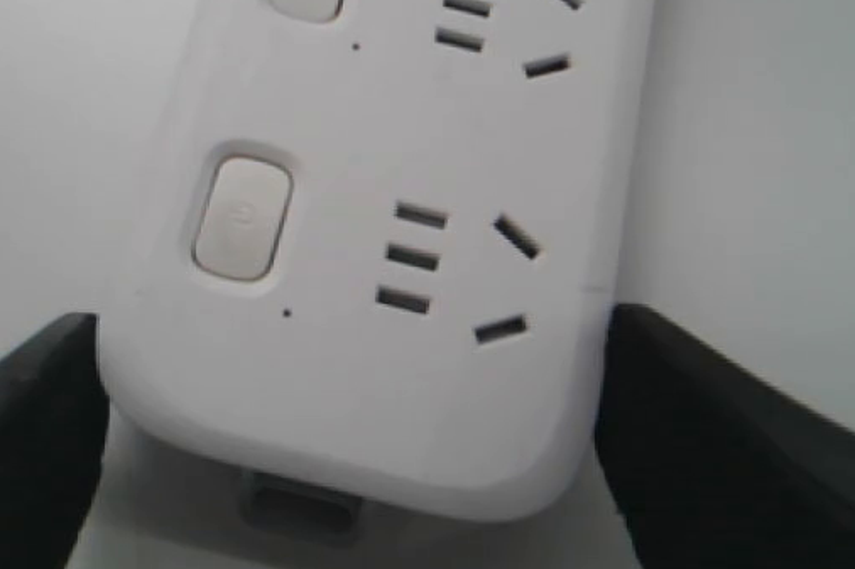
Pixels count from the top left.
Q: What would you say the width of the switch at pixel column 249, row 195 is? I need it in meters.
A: 0.01 m.
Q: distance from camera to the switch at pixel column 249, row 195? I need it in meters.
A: 0.11 m.
